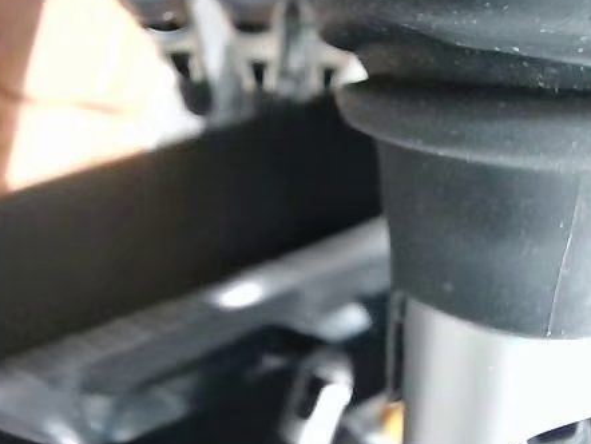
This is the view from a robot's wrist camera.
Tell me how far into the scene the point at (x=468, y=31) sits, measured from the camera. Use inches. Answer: 2 in.
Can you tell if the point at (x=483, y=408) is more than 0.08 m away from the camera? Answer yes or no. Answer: Yes.
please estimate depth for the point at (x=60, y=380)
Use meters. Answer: 0.15 m.
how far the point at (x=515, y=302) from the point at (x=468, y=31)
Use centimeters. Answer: 6 cm.
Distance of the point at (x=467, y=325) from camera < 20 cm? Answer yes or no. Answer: Yes.
